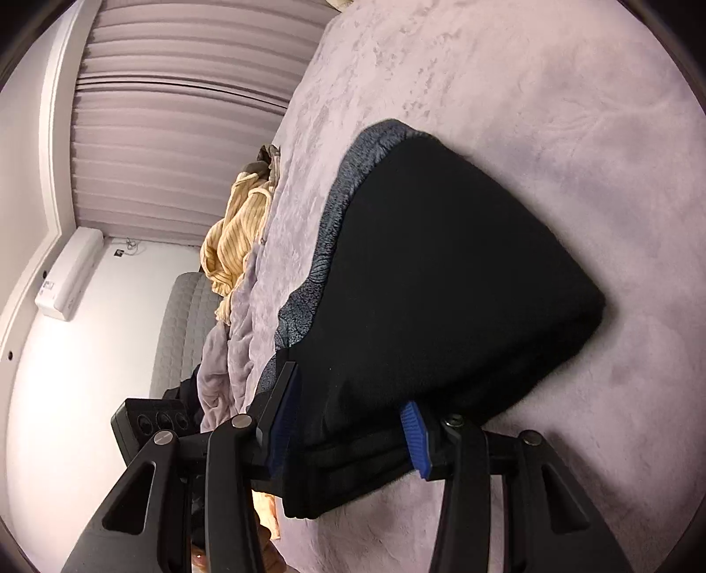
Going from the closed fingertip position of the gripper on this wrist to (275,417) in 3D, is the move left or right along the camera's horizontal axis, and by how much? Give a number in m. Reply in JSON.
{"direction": "left", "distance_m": 0.025}

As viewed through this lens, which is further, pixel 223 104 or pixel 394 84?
pixel 223 104

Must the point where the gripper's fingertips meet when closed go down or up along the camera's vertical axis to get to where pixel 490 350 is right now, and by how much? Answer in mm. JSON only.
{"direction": "up", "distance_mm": 20}

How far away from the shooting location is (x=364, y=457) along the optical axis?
15.2 cm

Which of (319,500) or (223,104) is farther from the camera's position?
(223,104)

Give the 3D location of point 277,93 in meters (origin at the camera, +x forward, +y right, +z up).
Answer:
(1.324, -0.439, 1.330)

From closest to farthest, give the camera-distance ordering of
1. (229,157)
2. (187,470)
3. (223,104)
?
(187,470), (223,104), (229,157)

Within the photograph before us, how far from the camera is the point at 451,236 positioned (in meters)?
0.102

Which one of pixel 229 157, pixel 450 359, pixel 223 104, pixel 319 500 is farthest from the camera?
pixel 229 157

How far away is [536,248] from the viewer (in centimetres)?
7.5

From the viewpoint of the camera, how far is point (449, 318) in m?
0.098

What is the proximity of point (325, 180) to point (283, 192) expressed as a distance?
1.043 feet

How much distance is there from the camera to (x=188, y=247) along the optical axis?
220.6 cm

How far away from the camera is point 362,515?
0.160 metres

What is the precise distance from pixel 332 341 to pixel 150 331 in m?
1.960

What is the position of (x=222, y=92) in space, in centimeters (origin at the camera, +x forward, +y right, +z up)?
(121.7, -79.0, 133.3)

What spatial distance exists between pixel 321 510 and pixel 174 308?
1.831 metres

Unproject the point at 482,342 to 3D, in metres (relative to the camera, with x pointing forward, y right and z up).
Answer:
(0.084, 0.047, -0.014)

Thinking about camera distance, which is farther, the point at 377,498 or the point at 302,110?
the point at 302,110

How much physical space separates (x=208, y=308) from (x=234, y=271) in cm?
77.8

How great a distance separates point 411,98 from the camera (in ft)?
0.583

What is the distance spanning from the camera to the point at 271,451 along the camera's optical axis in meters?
0.072

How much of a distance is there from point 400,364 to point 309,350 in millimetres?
123

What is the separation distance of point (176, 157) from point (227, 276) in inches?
49.28

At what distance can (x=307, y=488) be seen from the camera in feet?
0.694

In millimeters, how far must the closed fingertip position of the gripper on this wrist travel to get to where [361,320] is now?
34

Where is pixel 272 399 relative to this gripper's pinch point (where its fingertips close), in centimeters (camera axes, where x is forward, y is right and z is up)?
(-3.5, -2.8, 0.0)
